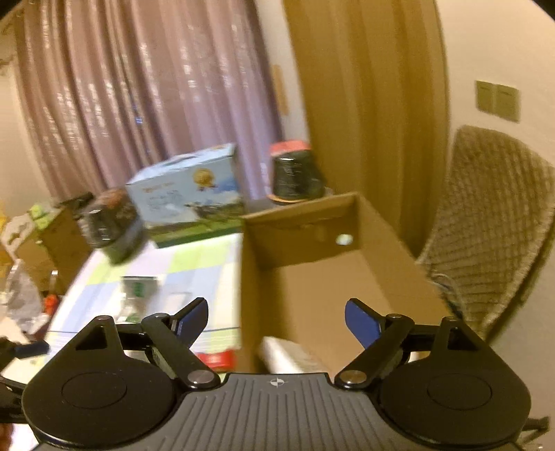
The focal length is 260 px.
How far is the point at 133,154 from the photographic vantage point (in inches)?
54.94

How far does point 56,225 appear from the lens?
103.0cm

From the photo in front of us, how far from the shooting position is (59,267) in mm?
993

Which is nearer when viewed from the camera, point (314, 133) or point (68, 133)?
point (314, 133)

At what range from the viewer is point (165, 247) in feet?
2.17

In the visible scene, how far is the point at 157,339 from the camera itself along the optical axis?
7.4 cm

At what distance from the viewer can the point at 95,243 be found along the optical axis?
0.58m

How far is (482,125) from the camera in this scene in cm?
51.5

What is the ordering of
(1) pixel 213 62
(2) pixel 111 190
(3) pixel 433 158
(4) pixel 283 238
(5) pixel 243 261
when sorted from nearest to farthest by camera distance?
(5) pixel 243 261, (4) pixel 283 238, (2) pixel 111 190, (3) pixel 433 158, (1) pixel 213 62

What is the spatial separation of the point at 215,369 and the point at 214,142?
137.5cm

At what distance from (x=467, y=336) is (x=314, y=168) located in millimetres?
511

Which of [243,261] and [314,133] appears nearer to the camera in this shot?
[243,261]

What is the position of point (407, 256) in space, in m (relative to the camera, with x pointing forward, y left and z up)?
(0.290, -0.160, -0.020)

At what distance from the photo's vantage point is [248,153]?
4.907 feet

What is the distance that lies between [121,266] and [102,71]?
1.33 meters

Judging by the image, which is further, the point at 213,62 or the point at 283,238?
the point at 213,62

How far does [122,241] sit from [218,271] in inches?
12.10

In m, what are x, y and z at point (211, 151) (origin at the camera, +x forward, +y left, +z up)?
(0.604, 0.162, 0.221)

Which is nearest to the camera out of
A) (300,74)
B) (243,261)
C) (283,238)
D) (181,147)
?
(243,261)

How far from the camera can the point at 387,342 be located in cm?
7.2

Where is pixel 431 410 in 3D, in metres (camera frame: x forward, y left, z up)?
(0.040, -0.034, -0.037)

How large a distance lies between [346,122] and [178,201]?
504 mm

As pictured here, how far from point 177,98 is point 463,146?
4.763ft
